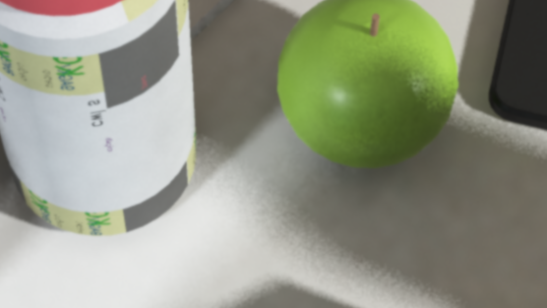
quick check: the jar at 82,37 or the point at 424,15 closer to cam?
jar at 82,37

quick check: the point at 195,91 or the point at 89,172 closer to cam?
point at 89,172

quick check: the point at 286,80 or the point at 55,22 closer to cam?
point at 55,22

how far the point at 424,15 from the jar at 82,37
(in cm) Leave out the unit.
14.6

